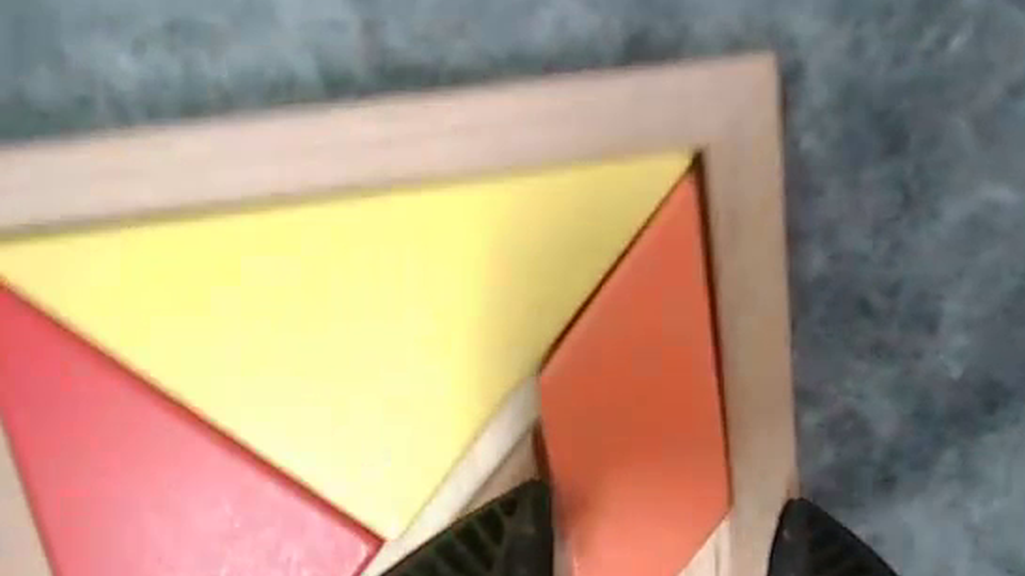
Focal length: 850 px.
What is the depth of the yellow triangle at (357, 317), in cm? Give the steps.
True size ≈ 5.2 cm
Endpoints: (342, 197), (387, 536)
Size in the image = √((387 - 342)² + (536 - 197)²) = 342 px
Distance = focal length · true size / size in the image = 850 · 5.2 / 342 = 12.9 cm
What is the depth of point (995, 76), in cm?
11.4
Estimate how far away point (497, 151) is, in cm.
11.3
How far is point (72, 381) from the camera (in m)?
0.13
